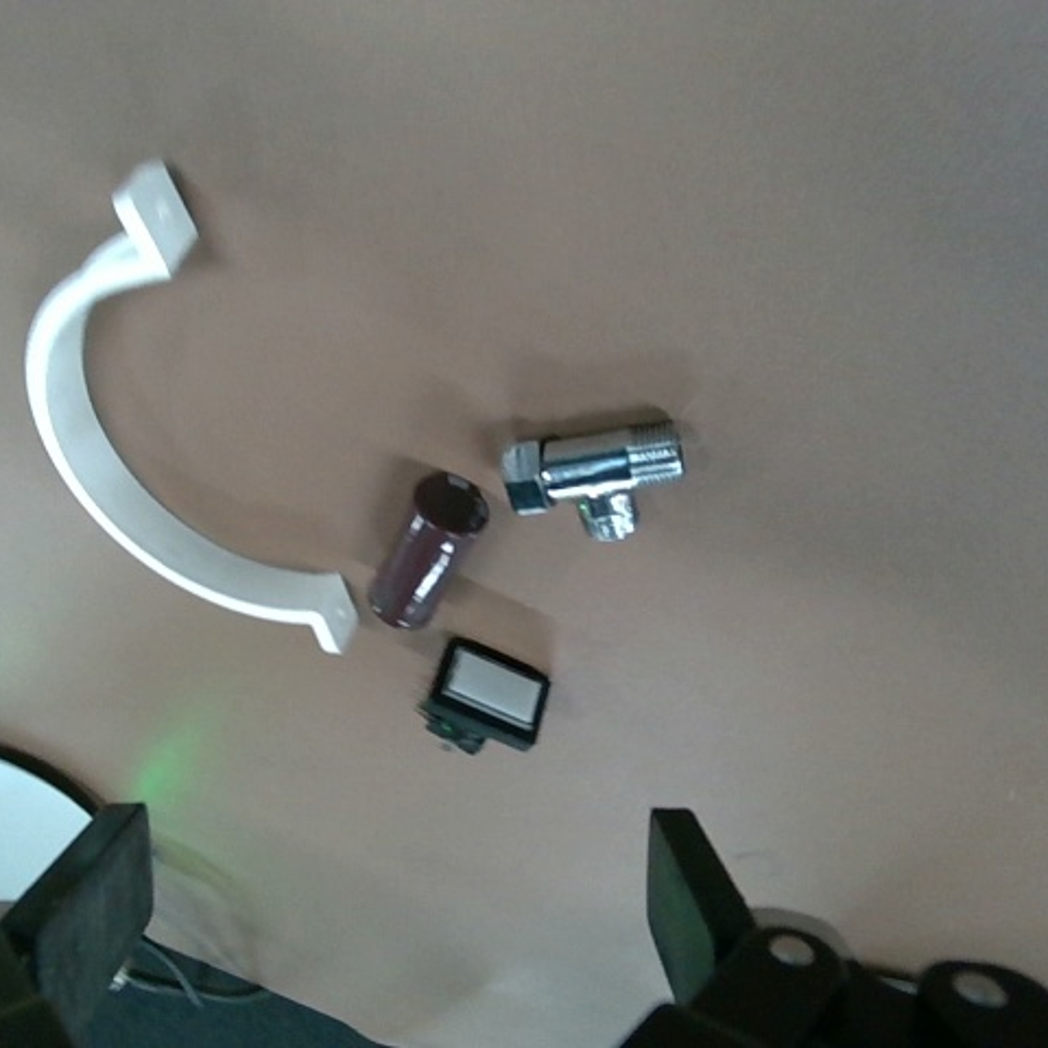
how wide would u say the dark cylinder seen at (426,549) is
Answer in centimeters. 2 centimeters
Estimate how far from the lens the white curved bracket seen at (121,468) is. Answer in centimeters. 35 centimeters
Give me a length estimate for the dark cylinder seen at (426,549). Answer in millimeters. 65 millimeters
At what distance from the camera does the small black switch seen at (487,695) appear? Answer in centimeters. 36 centimeters
